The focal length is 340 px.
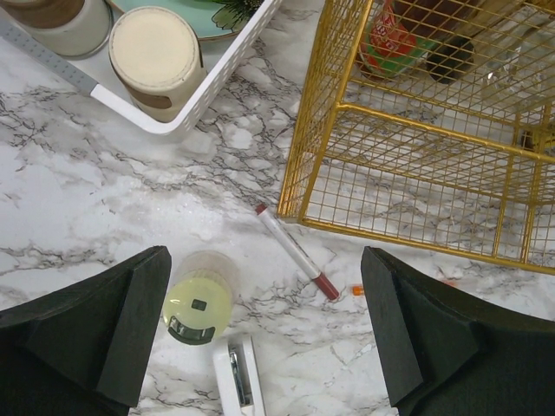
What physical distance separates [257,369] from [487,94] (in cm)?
38.8

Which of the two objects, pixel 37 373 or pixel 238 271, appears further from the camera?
pixel 238 271

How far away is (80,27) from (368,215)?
32.1cm

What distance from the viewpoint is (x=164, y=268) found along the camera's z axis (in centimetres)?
14.1

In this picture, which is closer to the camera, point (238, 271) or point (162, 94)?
point (162, 94)

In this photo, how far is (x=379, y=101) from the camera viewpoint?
36.7 centimetres

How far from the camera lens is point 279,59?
35.3 centimetres

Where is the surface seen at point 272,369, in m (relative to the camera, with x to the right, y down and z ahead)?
(-0.008, 0.161, 0.346)

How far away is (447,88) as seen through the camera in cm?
37.6

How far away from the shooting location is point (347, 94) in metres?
0.362

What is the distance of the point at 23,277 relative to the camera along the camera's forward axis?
1.035 feet

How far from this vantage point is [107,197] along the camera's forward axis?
0.327m

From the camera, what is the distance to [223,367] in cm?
31.2

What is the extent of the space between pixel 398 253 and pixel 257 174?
17.3 centimetres

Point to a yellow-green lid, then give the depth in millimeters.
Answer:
(198, 307), 232 millimeters

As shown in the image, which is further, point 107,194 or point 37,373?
point 107,194

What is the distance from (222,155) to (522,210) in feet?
1.135

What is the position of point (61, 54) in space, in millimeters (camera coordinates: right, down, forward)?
(-205, -148, 313)
